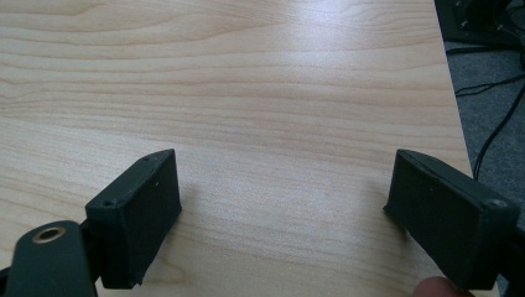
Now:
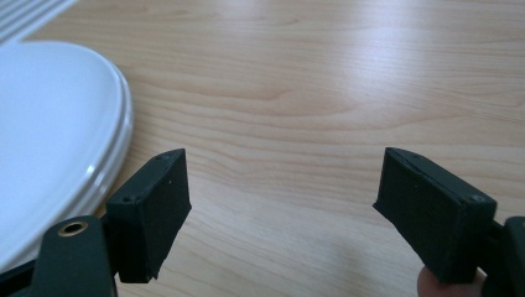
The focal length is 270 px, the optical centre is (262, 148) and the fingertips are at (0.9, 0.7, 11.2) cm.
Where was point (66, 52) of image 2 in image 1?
out of view
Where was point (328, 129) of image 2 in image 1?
[133, 43]
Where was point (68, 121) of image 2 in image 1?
out of view
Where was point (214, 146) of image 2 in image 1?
out of view
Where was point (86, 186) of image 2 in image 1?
out of view
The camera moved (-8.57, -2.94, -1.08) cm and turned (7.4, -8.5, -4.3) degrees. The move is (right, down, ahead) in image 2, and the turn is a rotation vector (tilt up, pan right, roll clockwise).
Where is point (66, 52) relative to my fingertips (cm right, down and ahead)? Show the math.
In image 1: out of view, so can't triangulate
Depth ≈ 20.5 cm
Right of the camera ≈ -15.0 cm
Down from the camera ≈ -7.4 cm
From the fingertips = (right, down, depth) - fingertips = (-15.0, -7.4, 20.5) - (0.9, 0.7, 11.2) = (-15.9, -8.1, 9.3) cm
Is that point where the fingertips would close? no
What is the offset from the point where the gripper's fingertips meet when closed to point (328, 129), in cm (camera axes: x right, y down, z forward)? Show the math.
In image 1: (133, 43)
Lens distortion: small
Without the rotation = (133, 43) rotated by (-7.4, 8.5, 4.3) degrees = (189, 79)
Shift in x = 189 - 328 = -139 px
Pixels from centre = 189 - 262 = -73 px
Depth = (focal length * move right - pixels from centre * move ahead) / shift = (270 * (-8.57) - (-73) * (-1.08)) / (-139) = (-2313.9 - 78.84) / (-139) = -2392.74 / (-139) = 17.2 cm
Right of the camera = (x - centre x) * depth / focal length = (328 - 262) * 17.2 / 270 = 4.2 cm
Down from the camera = (y - centre y) * depth / focal length = (129 - 148) * 17.2 / 270 = -1.2 cm
From the fingertips = (right, down, depth) - fingertips = (4.2, -1.2, 17.2) - (0.9, 0.7, 11.2) = (3.3, -1.9, 6.0) cm
Is that point where the fingertips would close? no
